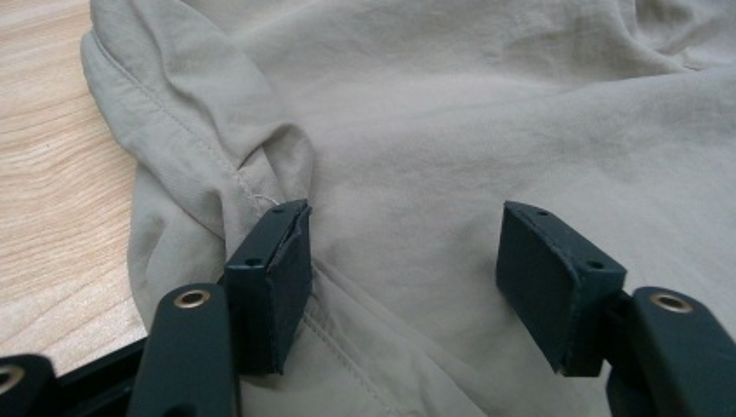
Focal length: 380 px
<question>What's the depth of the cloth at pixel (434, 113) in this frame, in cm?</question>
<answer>About 13.0 cm</answer>
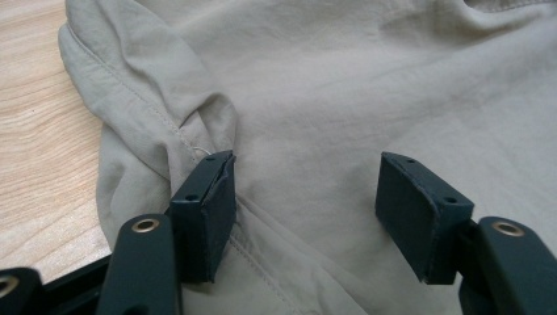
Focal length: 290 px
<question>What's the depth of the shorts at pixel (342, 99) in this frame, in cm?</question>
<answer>About 12.1 cm</answer>
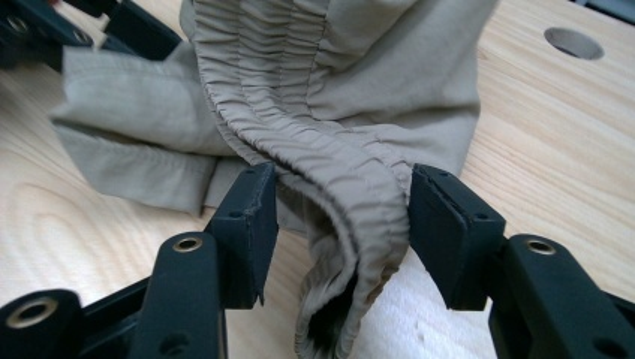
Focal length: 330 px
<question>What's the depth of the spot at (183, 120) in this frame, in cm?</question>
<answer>About 13.8 cm</answer>
